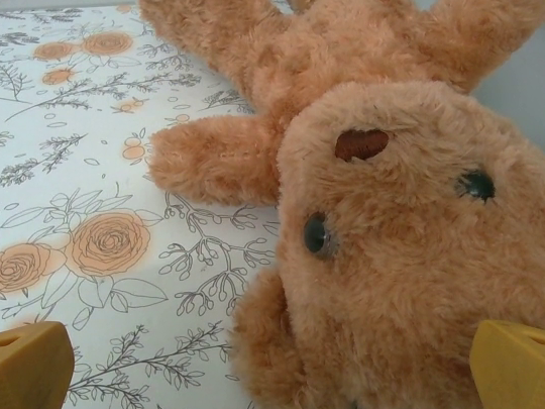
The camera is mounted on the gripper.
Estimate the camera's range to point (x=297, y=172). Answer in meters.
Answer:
0.127m
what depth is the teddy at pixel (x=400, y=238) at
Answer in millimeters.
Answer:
110mm
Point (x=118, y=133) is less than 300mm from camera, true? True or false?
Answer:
true
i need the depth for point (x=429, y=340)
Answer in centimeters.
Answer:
10.5cm
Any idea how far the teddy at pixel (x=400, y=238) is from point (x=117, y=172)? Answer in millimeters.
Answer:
174mm
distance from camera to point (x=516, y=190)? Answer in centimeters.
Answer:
11.4cm
